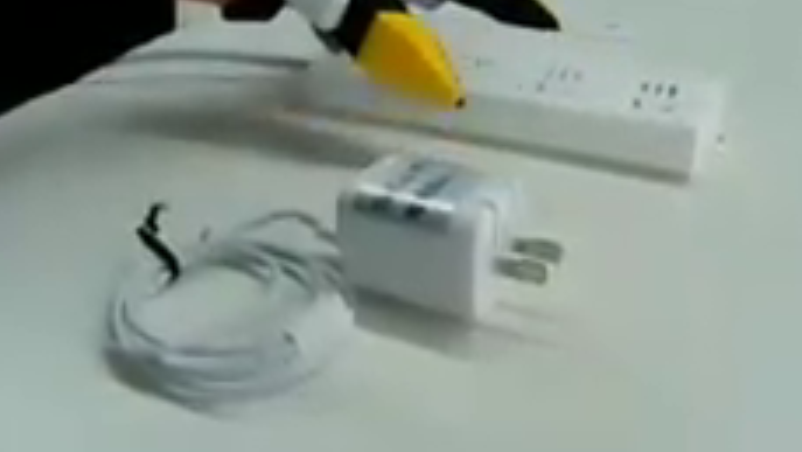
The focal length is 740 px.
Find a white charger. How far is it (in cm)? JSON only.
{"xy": [429, 233], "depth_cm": 21.0}
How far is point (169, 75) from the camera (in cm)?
49.3
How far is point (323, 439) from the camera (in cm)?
17.5
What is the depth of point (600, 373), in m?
0.196
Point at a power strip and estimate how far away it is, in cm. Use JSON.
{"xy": [555, 92], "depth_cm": 33.0}
